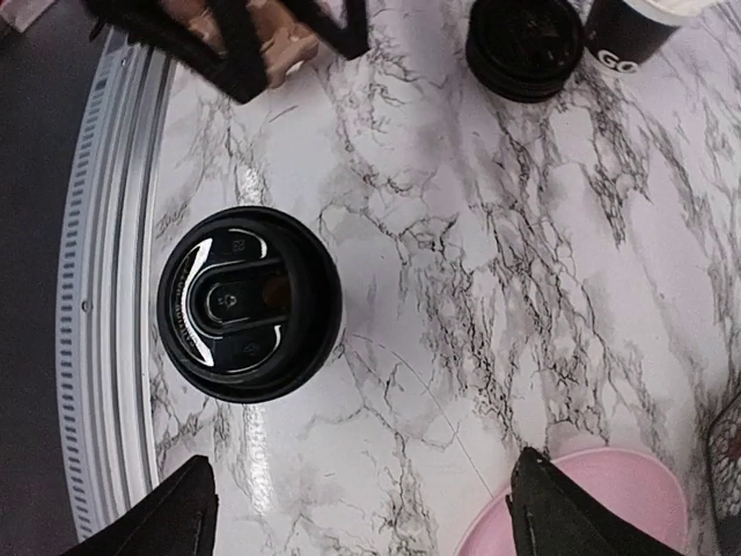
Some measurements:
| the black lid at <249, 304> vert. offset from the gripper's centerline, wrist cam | 7 mm up |
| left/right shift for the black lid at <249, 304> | 47 mm left |
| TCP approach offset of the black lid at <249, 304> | 77 mm |
